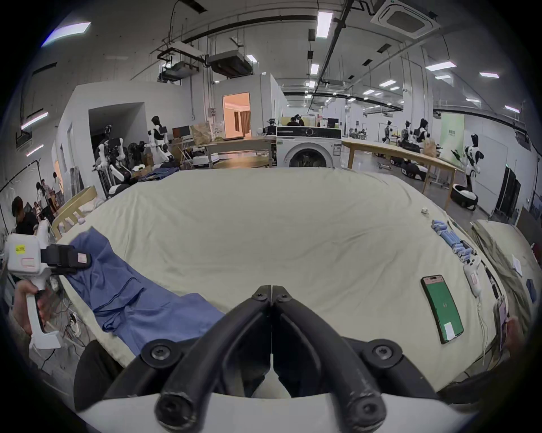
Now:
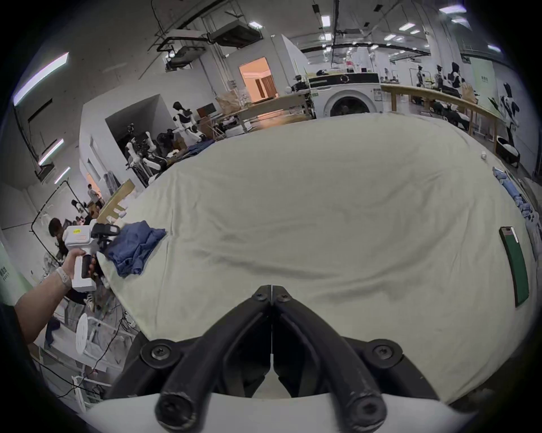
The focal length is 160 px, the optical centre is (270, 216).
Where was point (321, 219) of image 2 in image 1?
[247, 267]
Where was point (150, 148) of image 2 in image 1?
[119, 155]
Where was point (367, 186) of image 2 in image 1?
[292, 242]
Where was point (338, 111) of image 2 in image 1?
[298, 160]
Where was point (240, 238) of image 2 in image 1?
[181, 273]
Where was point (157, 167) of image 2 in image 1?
[121, 178]
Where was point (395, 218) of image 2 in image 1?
[309, 272]
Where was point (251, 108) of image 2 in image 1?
[220, 144]
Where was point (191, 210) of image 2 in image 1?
[145, 239]
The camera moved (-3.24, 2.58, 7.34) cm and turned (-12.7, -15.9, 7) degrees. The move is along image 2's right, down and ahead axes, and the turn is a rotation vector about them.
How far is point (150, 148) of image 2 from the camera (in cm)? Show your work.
Match in image 1: (119, 155)
Lens distortion: too large to triangulate
Depth ≈ 236.8 cm
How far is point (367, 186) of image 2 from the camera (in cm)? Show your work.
Match in image 1: (292, 242)
Lens distortion: too large to triangulate
Depth ≈ 27.2 cm
